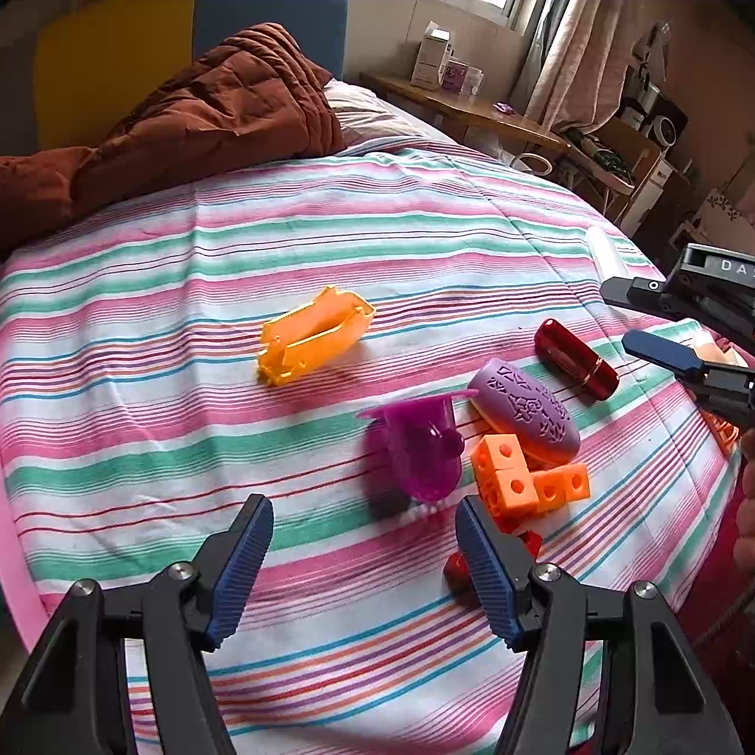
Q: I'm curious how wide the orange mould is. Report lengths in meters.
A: ~0.033 m
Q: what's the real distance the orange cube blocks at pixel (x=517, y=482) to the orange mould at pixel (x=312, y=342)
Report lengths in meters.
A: ~0.121 m
